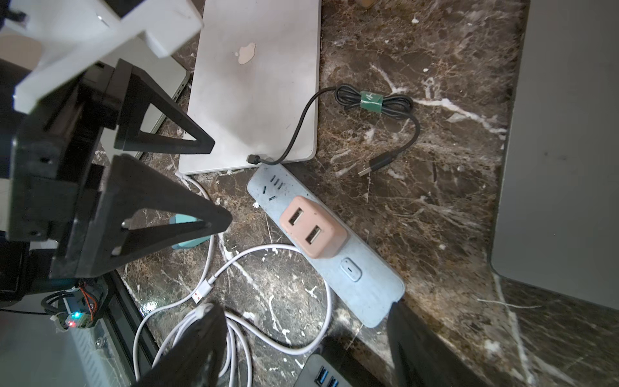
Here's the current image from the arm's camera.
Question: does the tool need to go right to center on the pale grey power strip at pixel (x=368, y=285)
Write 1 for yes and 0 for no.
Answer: 1

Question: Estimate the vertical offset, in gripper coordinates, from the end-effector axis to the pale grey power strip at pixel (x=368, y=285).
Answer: You'd move 48 millimeters down.

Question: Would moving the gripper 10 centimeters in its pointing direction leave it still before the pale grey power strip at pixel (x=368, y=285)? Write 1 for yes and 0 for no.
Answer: 0

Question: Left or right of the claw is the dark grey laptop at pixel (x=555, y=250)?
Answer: The dark grey laptop at pixel (x=555, y=250)? right.

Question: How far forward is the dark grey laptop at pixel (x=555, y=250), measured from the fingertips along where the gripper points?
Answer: Roughly 49 millimeters ahead of the tips.

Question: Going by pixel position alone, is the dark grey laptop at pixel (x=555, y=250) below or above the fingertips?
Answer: The dark grey laptop at pixel (x=555, y=250) appears above the fingertips in the shot.

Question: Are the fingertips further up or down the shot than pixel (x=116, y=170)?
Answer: The fingertips are further down in the shot.

